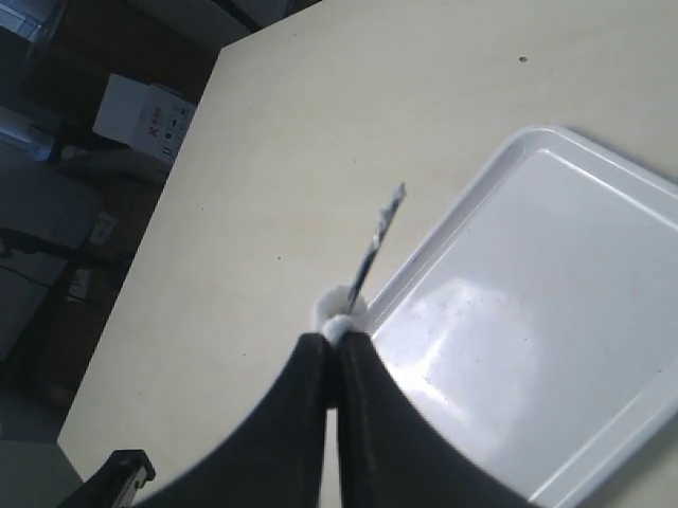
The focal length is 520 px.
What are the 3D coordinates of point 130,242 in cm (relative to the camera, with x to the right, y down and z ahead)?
(-71.6, 3.7, 182.4)

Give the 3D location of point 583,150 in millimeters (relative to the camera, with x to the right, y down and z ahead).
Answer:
(155, -51, 331)

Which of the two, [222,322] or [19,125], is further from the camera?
[19,125]

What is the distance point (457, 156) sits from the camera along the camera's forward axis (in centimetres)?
42.2

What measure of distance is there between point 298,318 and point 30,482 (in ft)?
4.305

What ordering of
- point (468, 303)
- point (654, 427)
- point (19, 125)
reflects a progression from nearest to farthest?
point (654, 427) < point (468, 303) < point (19, 125)

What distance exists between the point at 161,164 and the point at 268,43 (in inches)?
38.75

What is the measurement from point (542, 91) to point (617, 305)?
0.172 m

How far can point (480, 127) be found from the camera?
0.416 metres

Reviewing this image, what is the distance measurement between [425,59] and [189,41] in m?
1.575

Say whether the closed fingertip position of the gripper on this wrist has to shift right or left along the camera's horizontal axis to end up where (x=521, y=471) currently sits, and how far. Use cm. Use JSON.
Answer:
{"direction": "right", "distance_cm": 10.3}

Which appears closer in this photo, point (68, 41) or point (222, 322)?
point (222, 322)

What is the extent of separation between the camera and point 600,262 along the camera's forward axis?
0.995 feet

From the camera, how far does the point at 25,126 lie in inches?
83.52

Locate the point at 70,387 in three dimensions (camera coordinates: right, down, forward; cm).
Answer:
(-87.6, 51.2, 173.2)

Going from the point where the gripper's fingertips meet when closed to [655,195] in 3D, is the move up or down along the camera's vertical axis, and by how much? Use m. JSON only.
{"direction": "up", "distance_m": 0.052}

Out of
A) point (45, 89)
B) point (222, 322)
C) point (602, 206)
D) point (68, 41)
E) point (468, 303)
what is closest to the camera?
point (602, 206)

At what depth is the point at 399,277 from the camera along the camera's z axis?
0.406 meters

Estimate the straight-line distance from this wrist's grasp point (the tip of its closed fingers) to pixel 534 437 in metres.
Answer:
0.223

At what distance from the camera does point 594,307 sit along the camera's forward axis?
297 millimetres

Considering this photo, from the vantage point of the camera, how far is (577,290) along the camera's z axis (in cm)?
30.7

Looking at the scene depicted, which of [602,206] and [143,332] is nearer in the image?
[602,206]

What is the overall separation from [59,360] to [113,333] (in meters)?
1.095

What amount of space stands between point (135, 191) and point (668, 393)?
1.849m

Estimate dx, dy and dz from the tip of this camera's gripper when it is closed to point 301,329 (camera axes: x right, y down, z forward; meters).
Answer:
(-0.032, 0.058, 0.362)

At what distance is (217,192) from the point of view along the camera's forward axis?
0.739 meters

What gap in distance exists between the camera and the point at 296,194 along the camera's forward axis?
581 mm
